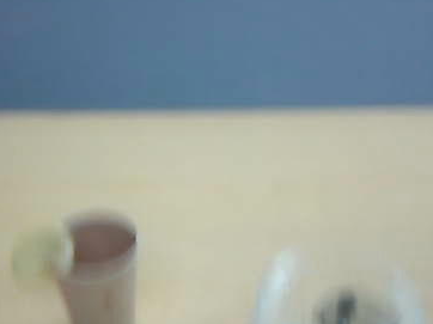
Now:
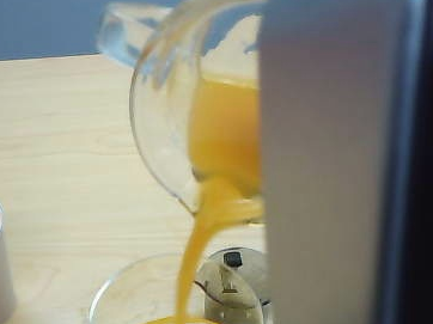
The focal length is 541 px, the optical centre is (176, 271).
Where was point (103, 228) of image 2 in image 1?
[222, 269]
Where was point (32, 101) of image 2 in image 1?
[164, 151]
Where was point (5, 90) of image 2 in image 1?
[141, 141]
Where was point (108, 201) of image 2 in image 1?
[228, 245]
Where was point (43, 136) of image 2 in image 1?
[172, 183]
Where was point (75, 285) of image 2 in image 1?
[193, 318]
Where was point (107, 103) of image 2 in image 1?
[232, 158]
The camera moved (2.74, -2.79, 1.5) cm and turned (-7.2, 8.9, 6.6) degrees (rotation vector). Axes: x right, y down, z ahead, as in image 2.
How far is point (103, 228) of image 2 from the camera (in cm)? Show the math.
Match in image 1: (222, 269)
Lens distortion: small
With the camera's turn undone = (222, 269) rotated by (7.2, -8.9, -6.6) degrees = (133, 200)
Disparity in x = 133 - 103 = 30 px
Pixels from centre = 133 - 176 = -43 px
Depth = (focal length * move right - pixels from centre * move ahead) / disparity = (541 * 2.74 - (-43) * 1.5) / 30 = (1482.34 - (-64.5)) / 30 = 1546.84 / 30 = 51.6 cm
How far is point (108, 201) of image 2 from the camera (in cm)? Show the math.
Match in image 1: (228, 245)
Lens distortion: small
With the camera's turn undone = (228, 245) rotated by (7.2, -8.9, -6.6) degrees = (137, 175)
Disparity in x = 137 - 108 = 29 px
Pixels from centre = 137 - 176 = -39 px
Depth = (focal length * move right - pixels from centre * move ahead) / disparity = (541 * 2.74 - (-39) * 1.5) / 29 = (1482.34 - (-58.5)) / 29 = 1540.84 / 29 = 53.1 cm
